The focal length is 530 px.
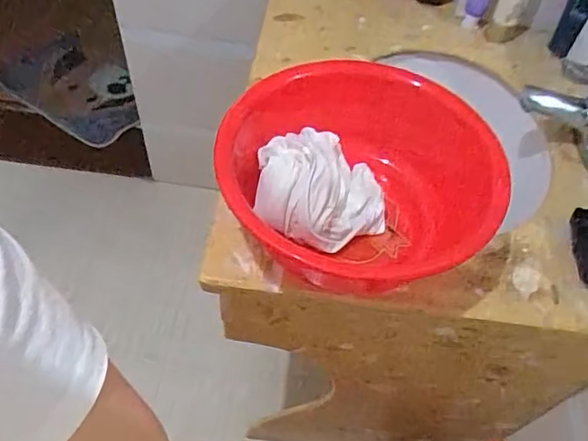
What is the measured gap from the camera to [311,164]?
0.592 metres

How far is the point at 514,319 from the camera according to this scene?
60.7cm

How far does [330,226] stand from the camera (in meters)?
0.625

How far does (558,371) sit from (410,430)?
39.9 cm

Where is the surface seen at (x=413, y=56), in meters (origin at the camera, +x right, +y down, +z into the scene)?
(0.208, -0.286, 0.936)

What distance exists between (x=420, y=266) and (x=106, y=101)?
5.523 feet

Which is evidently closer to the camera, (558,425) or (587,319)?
(587,319)

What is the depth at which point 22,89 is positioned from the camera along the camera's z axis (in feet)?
6.155

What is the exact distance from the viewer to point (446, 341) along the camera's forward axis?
708 millimetres

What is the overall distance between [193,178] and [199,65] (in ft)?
1.529

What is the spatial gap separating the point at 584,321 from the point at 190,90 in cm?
107.7

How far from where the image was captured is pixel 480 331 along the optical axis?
2.178ft

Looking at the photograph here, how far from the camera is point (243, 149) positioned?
667mm

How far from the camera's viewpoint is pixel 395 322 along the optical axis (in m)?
0.673

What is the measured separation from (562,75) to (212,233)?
2.036 ft

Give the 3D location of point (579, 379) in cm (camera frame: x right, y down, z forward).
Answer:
(41.8, 23.5, 76.2)

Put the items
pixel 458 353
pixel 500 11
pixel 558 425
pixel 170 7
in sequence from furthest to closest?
pixel 170 7
pixel 558 425
pixel 500 11
pixel 458 353

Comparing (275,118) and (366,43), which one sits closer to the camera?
(275,118)

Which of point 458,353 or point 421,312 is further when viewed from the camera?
point 458,353

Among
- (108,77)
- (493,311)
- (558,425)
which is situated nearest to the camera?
(493,311)

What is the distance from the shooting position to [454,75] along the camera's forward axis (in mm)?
943

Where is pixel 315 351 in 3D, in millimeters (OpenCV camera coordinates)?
(33, 201, 798)

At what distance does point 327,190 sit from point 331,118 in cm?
18.0
